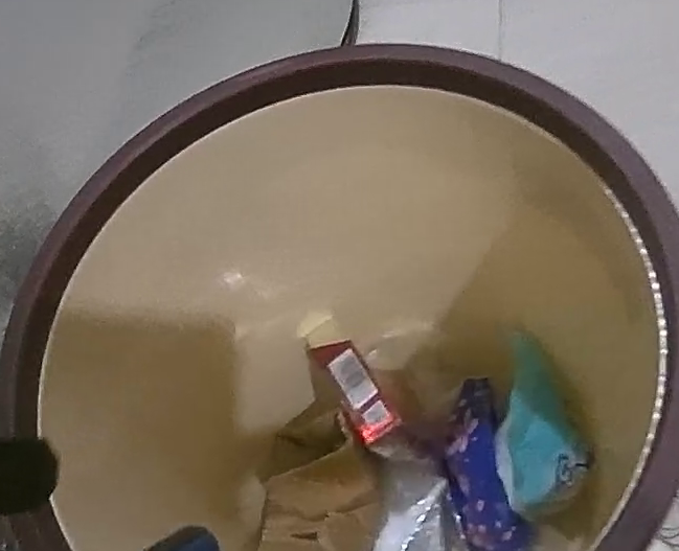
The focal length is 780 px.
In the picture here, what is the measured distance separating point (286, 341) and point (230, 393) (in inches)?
1.76

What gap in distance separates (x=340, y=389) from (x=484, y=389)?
0.276 ft

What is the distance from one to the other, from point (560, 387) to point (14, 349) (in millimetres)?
281

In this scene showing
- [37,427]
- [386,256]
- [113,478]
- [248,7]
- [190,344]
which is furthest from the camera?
[248,7]

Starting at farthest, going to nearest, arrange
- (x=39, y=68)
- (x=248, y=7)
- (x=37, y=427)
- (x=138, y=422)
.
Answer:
(x=248, y=7)
(x=39, y=68)
(x=138, y=422)
(x=37, y=427)

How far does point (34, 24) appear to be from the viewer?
1.450 ft

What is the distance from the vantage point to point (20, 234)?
44.5 centimetres

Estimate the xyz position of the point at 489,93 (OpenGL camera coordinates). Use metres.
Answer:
(0.056, 0.071, -0.291)

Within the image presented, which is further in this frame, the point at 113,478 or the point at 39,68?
the point at 39,68

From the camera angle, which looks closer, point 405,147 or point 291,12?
point 405,147

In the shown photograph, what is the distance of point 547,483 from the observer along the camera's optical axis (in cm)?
39.2

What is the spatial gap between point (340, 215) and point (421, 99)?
8.9cm

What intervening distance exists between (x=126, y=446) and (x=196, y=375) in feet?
0.211

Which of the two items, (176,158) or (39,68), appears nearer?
(176,158)

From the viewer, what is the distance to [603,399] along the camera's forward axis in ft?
1.191

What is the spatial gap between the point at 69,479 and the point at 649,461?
0.686 feet

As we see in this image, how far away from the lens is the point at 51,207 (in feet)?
1.558

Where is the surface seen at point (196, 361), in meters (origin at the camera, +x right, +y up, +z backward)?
(-0.072, -0.041, -0.382)

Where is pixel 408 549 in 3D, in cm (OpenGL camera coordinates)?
(3.6, -15.4, -42.1)

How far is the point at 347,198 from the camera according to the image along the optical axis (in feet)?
1.201

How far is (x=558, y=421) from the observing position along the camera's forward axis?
16.04 inches

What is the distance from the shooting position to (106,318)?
0.322 m

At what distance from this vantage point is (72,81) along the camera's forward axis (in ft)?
1.603
